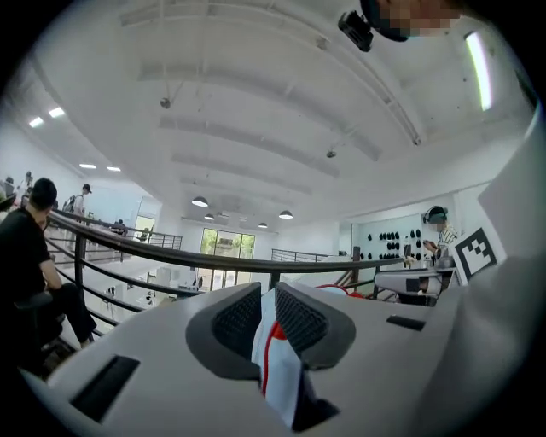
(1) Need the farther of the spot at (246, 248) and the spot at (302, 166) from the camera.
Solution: The spot at (246, 248).
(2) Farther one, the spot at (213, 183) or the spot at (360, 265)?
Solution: The spot at (213, 183).
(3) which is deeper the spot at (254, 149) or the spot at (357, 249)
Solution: The spot at (254, 149).
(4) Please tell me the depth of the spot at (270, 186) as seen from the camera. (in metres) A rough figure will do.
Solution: 5.9 m.
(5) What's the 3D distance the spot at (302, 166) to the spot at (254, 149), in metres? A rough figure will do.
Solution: 1.8 m.
